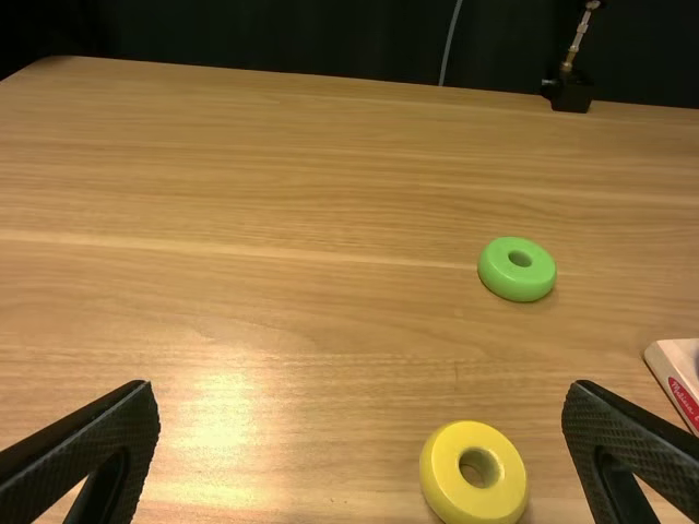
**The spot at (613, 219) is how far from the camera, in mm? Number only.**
373

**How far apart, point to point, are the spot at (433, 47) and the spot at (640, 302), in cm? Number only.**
44.2

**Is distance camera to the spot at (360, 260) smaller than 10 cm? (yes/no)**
No

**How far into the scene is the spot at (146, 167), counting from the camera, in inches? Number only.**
15.0

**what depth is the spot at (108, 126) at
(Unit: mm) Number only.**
431

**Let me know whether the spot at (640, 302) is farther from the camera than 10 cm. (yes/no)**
Yes

